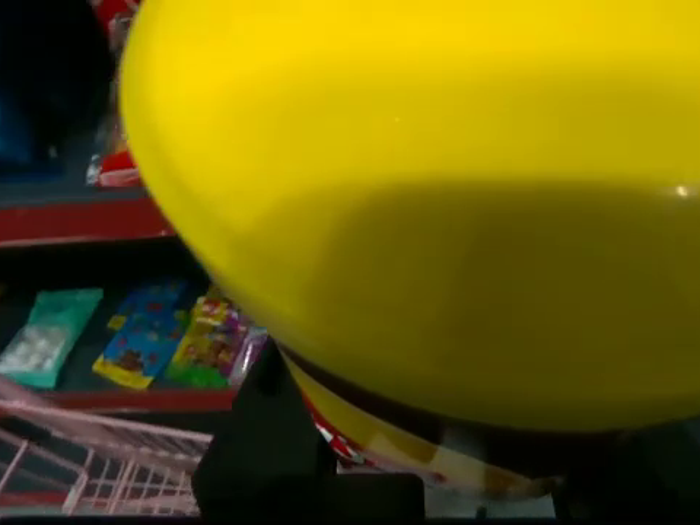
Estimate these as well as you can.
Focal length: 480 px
Is pixel <15, 115> nearer the camera than pixel <131, 253>, or is it the reverse? Answer in a sentence. -> Checking pixel <15, 115> against pixel <131, 253>, the one with less depth is pixel <15, 115>.
i need the depth for pixel <101, 320>
Answer in a sentence. -> From where the picture was taken, pixel <101, 320> is about 90.8 cm away.
Which one is closer to the lens, pixel <169, 343> or pixel <158, 219>, in this image? Answer in a sentence. -> In the depth comparison of pixel <169, 343> and pixel <158, 219>, the closer one is pixel <158, 219>.
How far into the scene is pixel <175, 282>, counting from the camera? Answer in a sentence. -> Pixel <175, 282> lies at roughly 94.1 cm from the camera.
Pixel <158, 219> is how far from pixel <101, 320>? Answer in a sentence. -> The distance from pixel <101, 320> to pixel <158, 219> is 51.5 cm.
Pixel <2, 110> is how far from the camera? Answer in a sentence. -> Looking through the camera, pixel <2, 110> is about 53.3 cm away.
how far apart pixel <2, 110> and pixel <131, 253>
Answer in a sentence. -> Between pixel <2, 110> and pixel <131, 253>, the distance is 46.2 cm.
